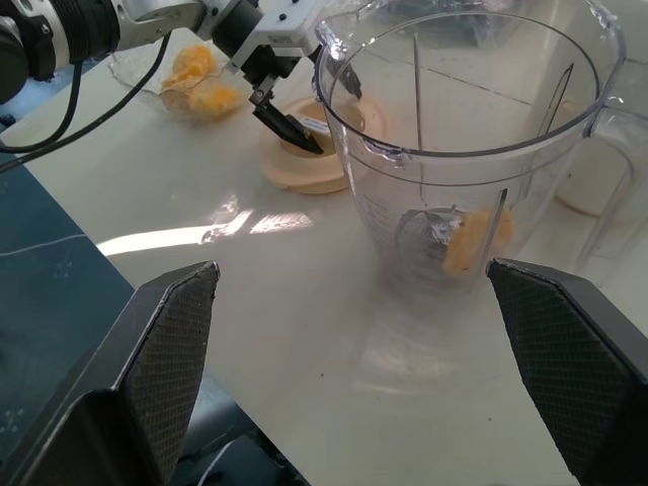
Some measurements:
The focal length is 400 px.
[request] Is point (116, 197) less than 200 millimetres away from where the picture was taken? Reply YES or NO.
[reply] NO
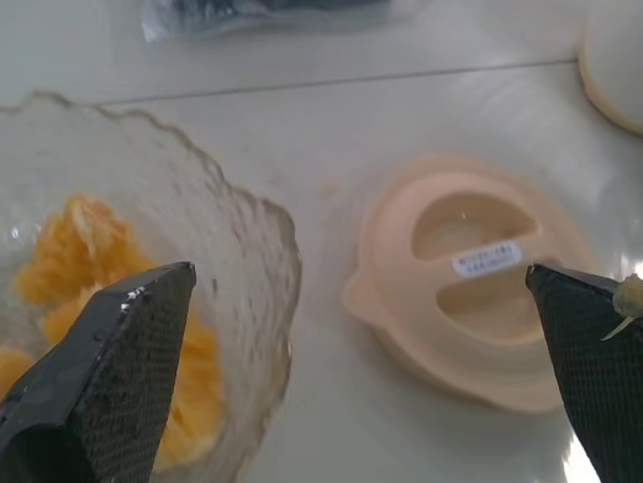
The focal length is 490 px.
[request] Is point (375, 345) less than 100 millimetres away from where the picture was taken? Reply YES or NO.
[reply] NO
